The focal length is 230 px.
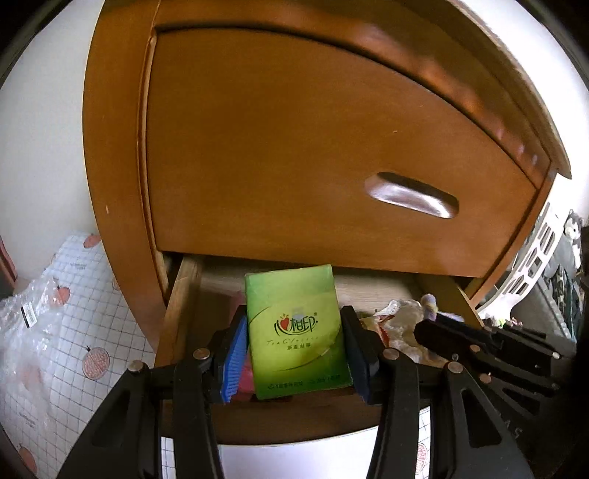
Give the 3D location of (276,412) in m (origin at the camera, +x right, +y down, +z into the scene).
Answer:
(-0.009, 0.088, 0.102)

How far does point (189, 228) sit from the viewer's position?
13.8cm

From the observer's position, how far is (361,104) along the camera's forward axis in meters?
0.10

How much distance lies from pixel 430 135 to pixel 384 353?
0.13m

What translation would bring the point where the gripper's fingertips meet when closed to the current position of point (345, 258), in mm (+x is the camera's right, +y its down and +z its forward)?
(41, -30, 42)

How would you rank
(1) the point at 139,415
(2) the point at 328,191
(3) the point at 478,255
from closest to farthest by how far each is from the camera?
1. (1) the point at 139,415
2. (2) the point at 328,191
3. (3) the point at 478,255

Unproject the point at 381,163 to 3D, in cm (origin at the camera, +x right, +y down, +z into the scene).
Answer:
(5.5, -5.5, 12.4)

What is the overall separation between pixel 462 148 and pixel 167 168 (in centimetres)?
19.7

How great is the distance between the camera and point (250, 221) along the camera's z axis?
141mm

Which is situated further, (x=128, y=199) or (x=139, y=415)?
(x=128, y=199)

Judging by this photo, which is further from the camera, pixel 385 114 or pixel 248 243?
pixel 248 243

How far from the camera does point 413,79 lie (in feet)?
0.29

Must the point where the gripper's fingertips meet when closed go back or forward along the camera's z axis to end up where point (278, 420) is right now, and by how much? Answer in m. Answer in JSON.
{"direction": "back", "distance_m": 0.035}

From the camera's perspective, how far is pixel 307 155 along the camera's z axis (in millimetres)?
118

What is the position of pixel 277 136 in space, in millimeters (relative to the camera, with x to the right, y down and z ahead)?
(-8, -62, 109)

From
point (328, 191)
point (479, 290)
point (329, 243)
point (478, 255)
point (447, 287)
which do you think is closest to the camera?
point (328, 191)

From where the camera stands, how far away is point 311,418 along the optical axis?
3.87 inches

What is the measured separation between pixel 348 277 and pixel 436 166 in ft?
0.72

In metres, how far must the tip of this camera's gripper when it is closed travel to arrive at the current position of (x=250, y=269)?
0.17

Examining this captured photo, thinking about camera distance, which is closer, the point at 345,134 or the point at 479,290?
the point at 345,134

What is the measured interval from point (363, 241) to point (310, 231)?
43 millimetres

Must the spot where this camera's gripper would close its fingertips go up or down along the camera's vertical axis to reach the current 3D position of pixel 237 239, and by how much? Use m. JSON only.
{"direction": "up", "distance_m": 0.044}

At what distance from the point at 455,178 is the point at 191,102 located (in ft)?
0.60

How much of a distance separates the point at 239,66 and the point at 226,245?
11.2 cm

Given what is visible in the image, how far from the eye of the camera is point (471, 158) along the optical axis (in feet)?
0.40

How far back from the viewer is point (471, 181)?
0.14 metres

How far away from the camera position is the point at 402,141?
4.51 inches
